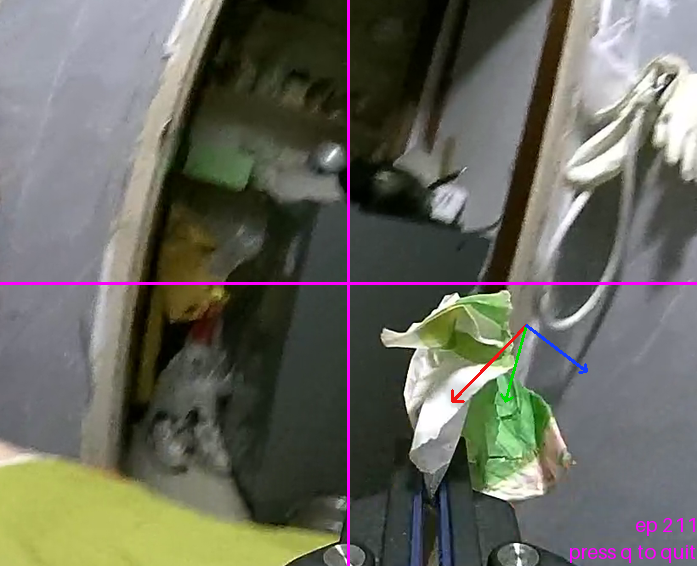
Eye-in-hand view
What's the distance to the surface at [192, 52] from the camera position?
73.4 cm
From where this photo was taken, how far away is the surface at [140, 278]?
80.8 cm
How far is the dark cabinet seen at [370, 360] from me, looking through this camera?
126.1 cm
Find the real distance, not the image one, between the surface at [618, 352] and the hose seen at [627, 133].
39.1 cm
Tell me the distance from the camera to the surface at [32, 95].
65.3 cm
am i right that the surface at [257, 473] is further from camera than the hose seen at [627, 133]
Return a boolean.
True
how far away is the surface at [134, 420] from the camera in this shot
157.8 cm
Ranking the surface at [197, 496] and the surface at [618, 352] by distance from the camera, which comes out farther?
The surface at [197, 496]
